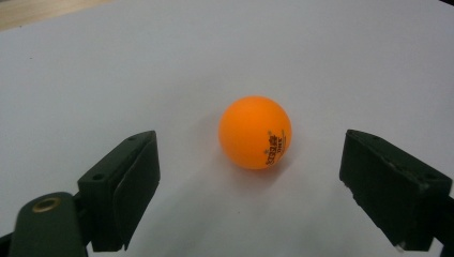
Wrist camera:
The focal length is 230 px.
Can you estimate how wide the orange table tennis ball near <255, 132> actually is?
About 36 mm.

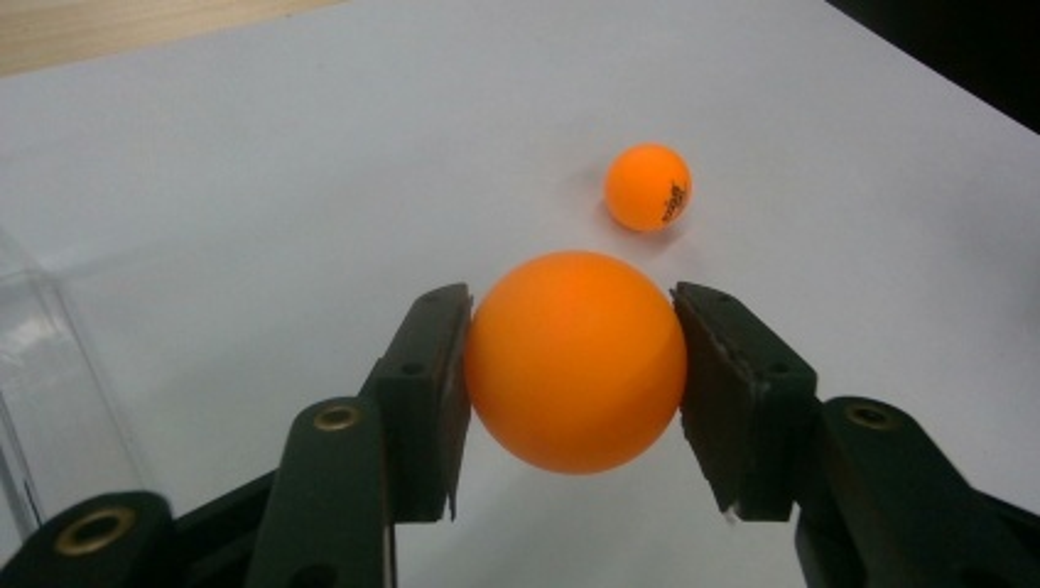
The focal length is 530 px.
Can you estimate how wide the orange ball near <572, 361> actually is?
About 34 mm.

